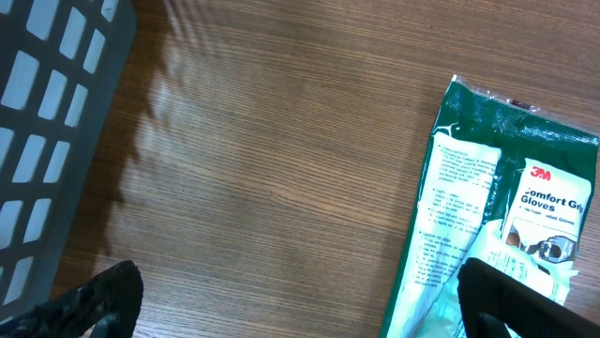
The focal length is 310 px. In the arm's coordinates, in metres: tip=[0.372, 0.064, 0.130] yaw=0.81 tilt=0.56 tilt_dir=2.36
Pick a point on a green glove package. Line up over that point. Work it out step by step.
Green glove package: pixel (509, 175)
Going straight down, the gripper lands at: (297, 232)
Error right in the image ≈ 0.162 m
Error up in the image ≈ 0.046 m
Image right, in the arm's axes = (cos(yaw), sin(yaw)) = (cos(0.81), sin(0.81)) = (0.689, 0.724)
Image up, in the arm's axes = (-sin(yaw), cos(yaw)) = (-0.724, 0.689)
Move = error right · image right + error up · image up = 0.162 · (0.689, 0.724) + 0.046 · (-0.724, 0.689) = (0.078, 0.149) m
Target = tip + move = (0.372, 0.064) + (0.078, 0.149) = (0.450, 0.213) m
Length of the move = √(0.078² + 0.149²) = 0.168 m
Lined up already (within 0.02 m)? 0.168 ≥ 0.02, so no
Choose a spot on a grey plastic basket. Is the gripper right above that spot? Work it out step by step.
Grey plastic basket: pixel (66, 37)
Going straight down, the gripper lands at: (297, 232)
Error right in the image ≈ -0.129 m
Error up in the image ≈ 0.111 m
Image right, in the arm's axes = (cos(yaw), sin(yaw)) = (cos(0.81), sin(0.81)) = (0.689, 0.724)
Image up, in the arm's axes = (-sin(yaw), cos(yaw)) = (-0.724, 0.689)
Move = error right · image right + error up · image up = -0.129 · (0.689, 0.724) + 0.111 · (-0.724, 0.689) = (-0.169, -0.017) m
Target = tip + move = (0.372, 0.064) + (-0.169, -0.017) = (0.203, 0.047) m
Length of the move = √((-0.169)² + (-0.017)²) = 0.170 m
Lined up (within 0.02 m)? 0.170 ≥ 0.02, so no
